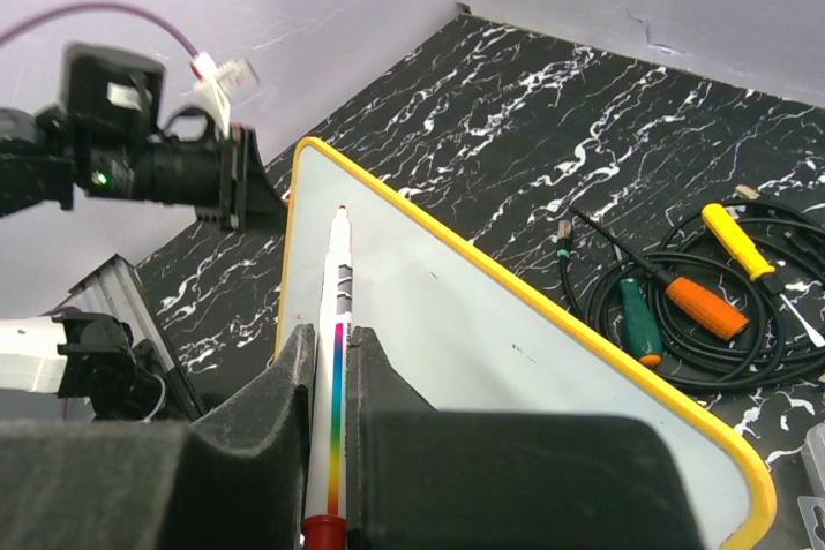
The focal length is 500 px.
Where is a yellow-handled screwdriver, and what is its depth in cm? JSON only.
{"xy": [737, 243], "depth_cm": 43.3}
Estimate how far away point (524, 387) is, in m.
0.242
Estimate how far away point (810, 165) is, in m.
0.480
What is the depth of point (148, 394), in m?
0.564
